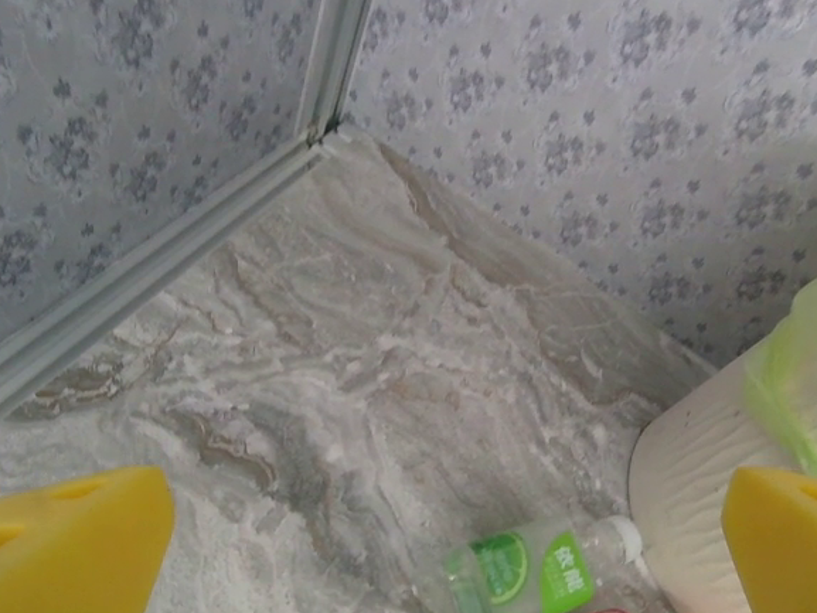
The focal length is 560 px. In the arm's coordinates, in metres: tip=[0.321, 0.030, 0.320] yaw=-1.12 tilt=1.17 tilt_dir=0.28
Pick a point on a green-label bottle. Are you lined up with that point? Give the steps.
Green-label bottle: pixel (538, 572)
Going straight down, the gripper lands: below the picture
Error right in the picture ~ 0.159 m
Error up in the picture ~ 0.050 m
Picture right, in the arm's axes = (cos(yaw), sin(yaw)) = (cos(-1.12), sin(-1.12)) = (0.436, -0.900)
Picture up, in the arm's axes = (-sin(yaw), cos(yaw)) = (0.900, 0.436)
Move = error right * picture right + error up * picture up = 0.159 * (0.436, -0.900) + 0.050 * (0.900, 0.436) = (0.114, -0.121) m
Target = tip + move = (0.321, 0.030) + (0.114, -0.121) = (0.435, -0.091) m
Length of the move = sqrt(0.114**2 + (-0.121)**2) = 0.166 m
Lined up (within 0.02 m)? 0.166 >= 0.02, so no
